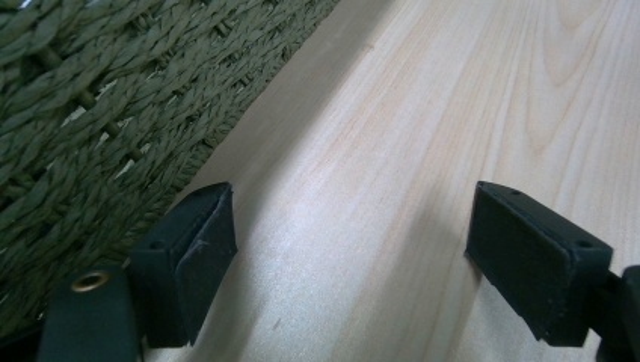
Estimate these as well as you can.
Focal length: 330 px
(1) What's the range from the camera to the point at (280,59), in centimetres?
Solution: 13.6 centimetres
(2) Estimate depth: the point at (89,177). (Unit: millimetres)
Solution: 79 millimetres
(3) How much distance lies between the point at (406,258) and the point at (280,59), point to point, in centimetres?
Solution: 9.3 centimetres
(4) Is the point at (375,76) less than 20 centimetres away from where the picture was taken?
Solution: yes
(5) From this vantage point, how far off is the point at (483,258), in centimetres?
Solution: 8.4 centimetres
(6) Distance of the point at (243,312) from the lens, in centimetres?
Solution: 9.2 centimetres
